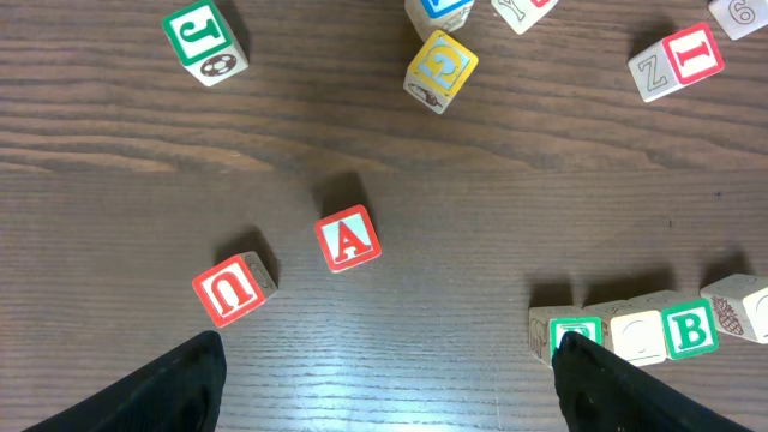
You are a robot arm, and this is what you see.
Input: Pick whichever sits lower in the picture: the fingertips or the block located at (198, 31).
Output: The fingertips are lower in the picture.
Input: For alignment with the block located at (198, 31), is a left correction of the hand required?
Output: Yes
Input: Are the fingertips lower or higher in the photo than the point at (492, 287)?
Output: The fingertips are lower in the photo.
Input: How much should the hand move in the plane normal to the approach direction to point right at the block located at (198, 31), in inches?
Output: Move the gripper 4.0 inches to the left and 2.8 inches up.
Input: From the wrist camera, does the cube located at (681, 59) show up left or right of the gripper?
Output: My answer: right.
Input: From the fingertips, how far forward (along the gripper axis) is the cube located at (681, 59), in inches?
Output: 6.7 inches or so.
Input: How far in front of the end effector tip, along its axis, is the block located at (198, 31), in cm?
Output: 16.3 centimeters along the approach axis.
